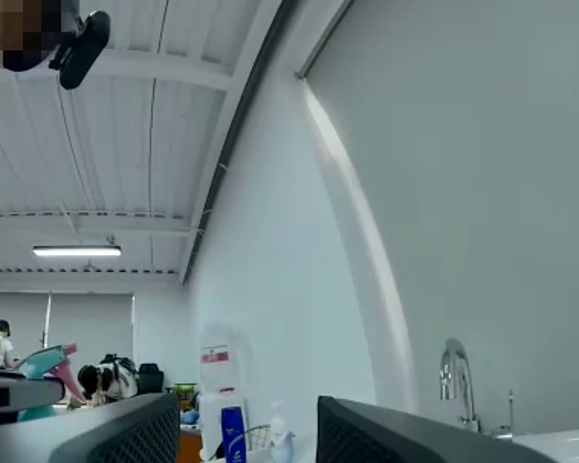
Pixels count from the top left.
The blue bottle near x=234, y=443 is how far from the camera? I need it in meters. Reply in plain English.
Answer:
The camera sees the blue bottle near x=234, y=443 at a depth of 0.37 meters.
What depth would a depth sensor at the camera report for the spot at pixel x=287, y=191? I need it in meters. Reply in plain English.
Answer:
The camera is separated from the spot at pixel x=287, y=191 by 1.07 meters.
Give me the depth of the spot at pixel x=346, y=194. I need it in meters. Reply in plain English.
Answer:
By my estimate, the spot at pixel x=346, y=194 is 0.87 meters from the camera.
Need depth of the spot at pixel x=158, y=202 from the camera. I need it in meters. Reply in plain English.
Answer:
The distance between the lens and the spot at pixel x=158, y=202 is 2.39 meters.
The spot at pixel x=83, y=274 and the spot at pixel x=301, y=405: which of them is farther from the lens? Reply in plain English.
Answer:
Comparing how far the spot at pixel x=83, y=274 and the spot at pixel x=301, y=405 are from the camera, the farther is the spot at pixel x=83, y=274.
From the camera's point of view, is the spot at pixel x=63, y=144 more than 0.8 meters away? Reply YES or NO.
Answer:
YES
